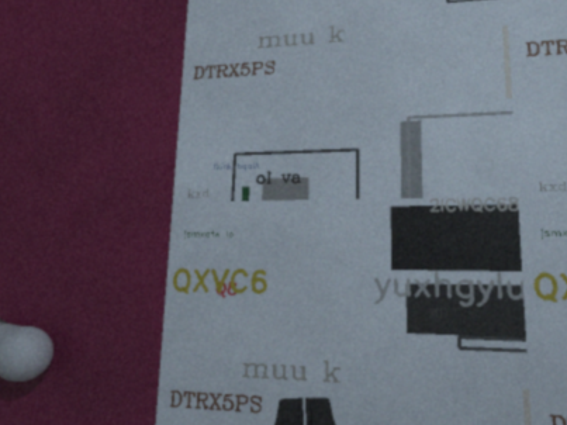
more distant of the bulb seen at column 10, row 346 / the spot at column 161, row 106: the spot at column 161, row 106
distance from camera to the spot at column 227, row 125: 0.189 metres
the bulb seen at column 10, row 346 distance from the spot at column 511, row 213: 0.187 metres
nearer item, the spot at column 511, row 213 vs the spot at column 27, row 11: the spot at column 511, row 213
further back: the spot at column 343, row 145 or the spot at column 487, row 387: the spot at column 343, row 145
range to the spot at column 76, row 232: 0.194 metres
